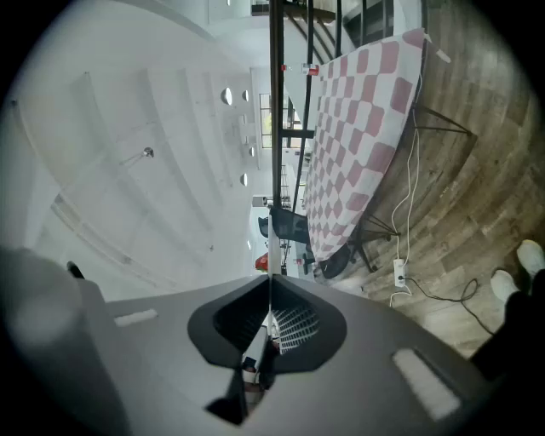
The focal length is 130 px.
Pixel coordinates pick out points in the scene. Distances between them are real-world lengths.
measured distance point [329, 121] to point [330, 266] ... 118cm
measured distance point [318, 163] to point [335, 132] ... 29cm
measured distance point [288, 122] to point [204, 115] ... 454cm
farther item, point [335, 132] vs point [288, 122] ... Point [288, 122]
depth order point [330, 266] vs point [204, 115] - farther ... Point [204, 115]
